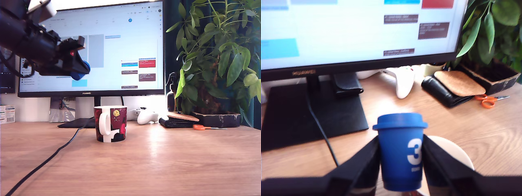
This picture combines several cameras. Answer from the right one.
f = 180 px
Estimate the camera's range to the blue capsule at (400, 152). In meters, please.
0.107 meters.
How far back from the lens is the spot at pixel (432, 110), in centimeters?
41.6 centimeters.
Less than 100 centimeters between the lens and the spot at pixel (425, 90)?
Yes.
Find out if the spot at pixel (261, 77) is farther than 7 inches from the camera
Yes.
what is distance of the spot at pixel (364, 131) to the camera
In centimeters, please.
35.1 centimeters.
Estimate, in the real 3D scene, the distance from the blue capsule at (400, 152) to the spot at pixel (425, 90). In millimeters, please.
380 millimeters.
